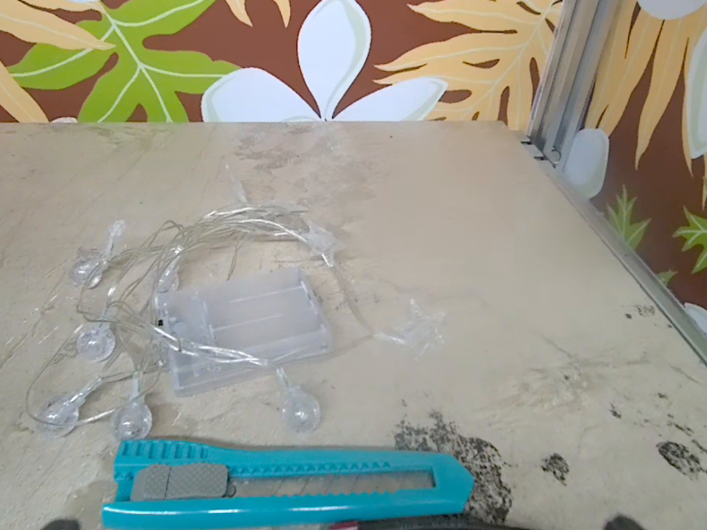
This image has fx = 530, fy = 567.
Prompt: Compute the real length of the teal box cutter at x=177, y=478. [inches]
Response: 5.5 in

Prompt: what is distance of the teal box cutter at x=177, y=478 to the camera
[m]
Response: 0.201 m

